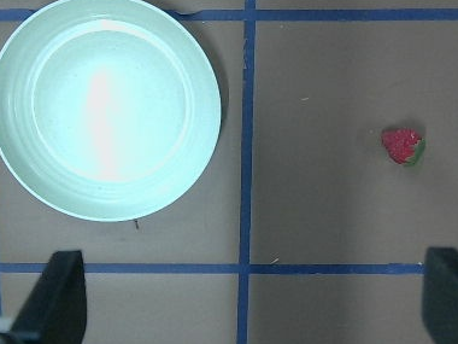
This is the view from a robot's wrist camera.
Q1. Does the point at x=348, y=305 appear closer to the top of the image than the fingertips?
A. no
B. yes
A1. A

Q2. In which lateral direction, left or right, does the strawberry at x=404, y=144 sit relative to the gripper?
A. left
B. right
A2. B

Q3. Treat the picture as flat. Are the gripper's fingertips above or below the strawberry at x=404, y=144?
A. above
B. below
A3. B

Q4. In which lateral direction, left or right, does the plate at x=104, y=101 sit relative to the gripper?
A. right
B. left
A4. B

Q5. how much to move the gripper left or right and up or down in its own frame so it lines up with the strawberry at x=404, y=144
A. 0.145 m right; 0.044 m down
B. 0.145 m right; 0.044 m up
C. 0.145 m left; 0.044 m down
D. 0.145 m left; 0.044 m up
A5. A

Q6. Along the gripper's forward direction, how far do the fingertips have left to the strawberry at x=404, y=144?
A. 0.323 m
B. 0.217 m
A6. A

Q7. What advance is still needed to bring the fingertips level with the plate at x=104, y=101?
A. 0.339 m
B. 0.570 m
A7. A

